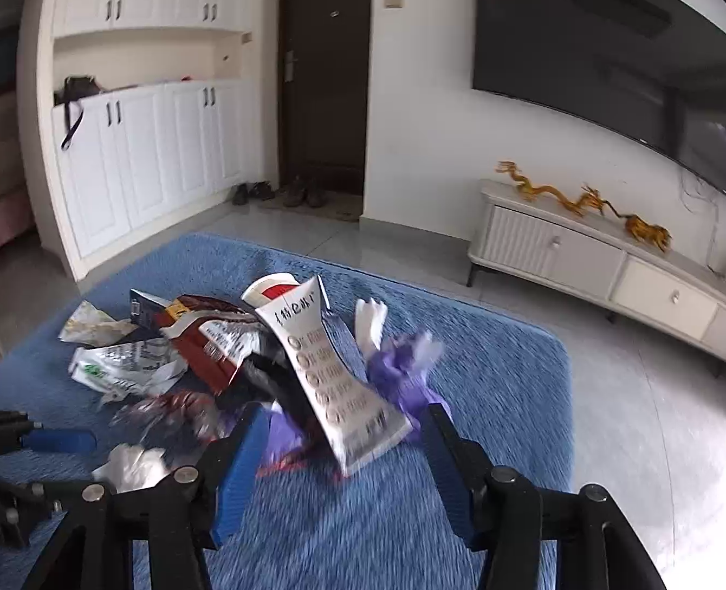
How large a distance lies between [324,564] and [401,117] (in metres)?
1.609

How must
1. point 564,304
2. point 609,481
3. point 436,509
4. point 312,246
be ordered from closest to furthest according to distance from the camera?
point 436,509 < point 609,481 < point 564,304 < point 312,246

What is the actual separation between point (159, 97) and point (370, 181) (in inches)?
52.92

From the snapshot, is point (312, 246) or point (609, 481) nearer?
point (609, 481)

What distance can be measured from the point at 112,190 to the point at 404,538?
1945 millimetres

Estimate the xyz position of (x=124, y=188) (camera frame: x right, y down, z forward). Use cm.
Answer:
(-129.1, -62.5, 142.1)

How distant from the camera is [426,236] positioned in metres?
1.639

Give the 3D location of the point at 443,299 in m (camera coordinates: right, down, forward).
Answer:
(0.096, 0.005, 0.386)

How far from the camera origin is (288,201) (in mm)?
2139

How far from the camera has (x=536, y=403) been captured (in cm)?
26.0

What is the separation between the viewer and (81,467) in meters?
0.166

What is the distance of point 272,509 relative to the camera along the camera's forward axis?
175 mm

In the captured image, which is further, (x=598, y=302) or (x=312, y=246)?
(x=312, y=246)

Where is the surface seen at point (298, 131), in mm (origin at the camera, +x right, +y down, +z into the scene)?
(-462, -1239, 2261)

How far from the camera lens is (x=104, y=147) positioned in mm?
1206

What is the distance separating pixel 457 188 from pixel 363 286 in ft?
4.033

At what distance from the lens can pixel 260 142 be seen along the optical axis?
7.250ft

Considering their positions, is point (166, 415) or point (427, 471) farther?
point (427, 471)

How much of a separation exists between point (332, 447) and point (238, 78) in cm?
259.2

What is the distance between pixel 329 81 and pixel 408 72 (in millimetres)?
953

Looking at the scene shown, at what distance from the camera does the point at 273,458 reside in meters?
0.178

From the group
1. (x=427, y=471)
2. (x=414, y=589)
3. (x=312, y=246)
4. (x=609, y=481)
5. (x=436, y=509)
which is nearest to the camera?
(x=414, y=589)

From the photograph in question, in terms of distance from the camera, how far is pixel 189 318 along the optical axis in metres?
0.207
